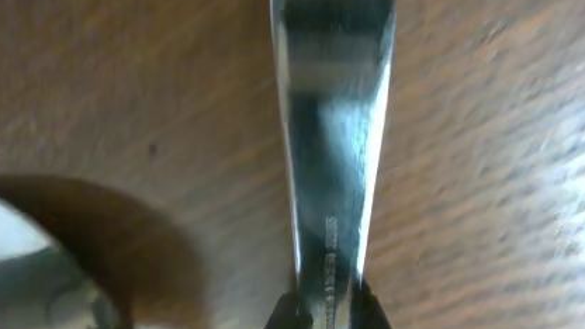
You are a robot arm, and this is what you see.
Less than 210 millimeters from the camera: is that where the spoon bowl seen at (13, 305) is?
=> yep
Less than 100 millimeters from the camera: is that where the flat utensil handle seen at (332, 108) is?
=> yep
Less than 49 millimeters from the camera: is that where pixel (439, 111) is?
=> nope
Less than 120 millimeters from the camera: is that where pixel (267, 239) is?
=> yep
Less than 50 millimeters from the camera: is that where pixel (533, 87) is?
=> nope
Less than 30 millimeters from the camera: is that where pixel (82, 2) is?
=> nope
